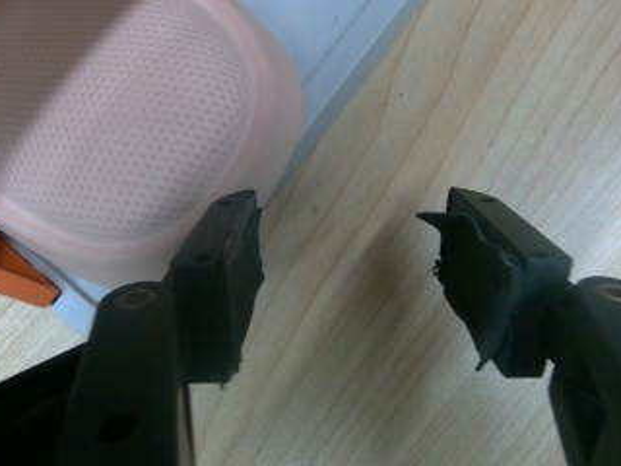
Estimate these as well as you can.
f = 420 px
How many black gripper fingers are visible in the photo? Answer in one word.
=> Two
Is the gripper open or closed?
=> The gripper is open, with a clear gap between its fingers.
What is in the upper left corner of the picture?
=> It is a pale pink object with a rounded edge and a dotted, mesh-like surface.
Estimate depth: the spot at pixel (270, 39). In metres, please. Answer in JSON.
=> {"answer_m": 0.12}
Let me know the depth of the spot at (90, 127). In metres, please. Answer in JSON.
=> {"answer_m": 0.11}
